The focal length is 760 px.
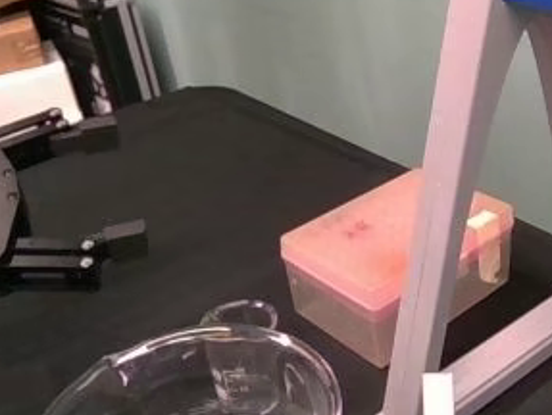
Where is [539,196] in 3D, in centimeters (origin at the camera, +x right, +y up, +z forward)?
(31.1, 1.3, 86.3)

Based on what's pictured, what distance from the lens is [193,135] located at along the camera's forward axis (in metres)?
0.73

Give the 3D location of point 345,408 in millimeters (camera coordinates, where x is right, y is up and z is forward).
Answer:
(36, -105, 391)

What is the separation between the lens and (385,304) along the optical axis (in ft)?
1.27

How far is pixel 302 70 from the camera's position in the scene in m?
1.23

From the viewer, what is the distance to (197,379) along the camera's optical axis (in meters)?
0.28

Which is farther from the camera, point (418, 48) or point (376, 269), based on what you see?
point (418, 48)

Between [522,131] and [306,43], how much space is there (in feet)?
1.46

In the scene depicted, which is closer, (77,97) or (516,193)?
(516,193)

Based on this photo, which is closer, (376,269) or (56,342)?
(376,269)

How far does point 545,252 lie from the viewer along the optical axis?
18.73 inches

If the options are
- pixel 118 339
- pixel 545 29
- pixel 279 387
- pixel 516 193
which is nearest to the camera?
pixel 279 387

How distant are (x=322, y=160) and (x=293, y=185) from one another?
45mm

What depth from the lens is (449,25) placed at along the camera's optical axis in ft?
0.95

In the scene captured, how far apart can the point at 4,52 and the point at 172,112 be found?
100.7 cm

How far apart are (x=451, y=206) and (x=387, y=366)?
142 millimetres

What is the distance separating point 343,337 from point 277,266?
97 millimetres

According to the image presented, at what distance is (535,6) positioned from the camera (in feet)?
0.88

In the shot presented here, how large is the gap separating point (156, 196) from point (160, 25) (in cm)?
110.3

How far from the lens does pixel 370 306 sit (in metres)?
0.39

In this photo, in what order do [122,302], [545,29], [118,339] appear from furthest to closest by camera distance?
[122,302]
[118,339]
[545,29]

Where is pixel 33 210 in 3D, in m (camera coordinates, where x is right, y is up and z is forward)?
(-0.191, -0.003, 0.645)

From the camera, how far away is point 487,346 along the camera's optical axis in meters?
0.38
